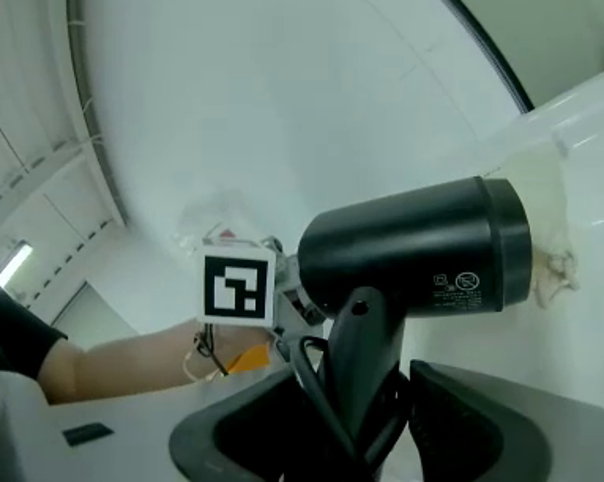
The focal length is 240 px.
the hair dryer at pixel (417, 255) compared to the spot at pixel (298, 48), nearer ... The hair dryer at pixel (417, 255).
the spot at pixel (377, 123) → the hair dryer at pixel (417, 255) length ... 47.7 cm.
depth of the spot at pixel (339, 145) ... 57.9 cm.
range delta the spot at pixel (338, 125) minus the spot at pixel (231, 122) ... -21.4 cm.
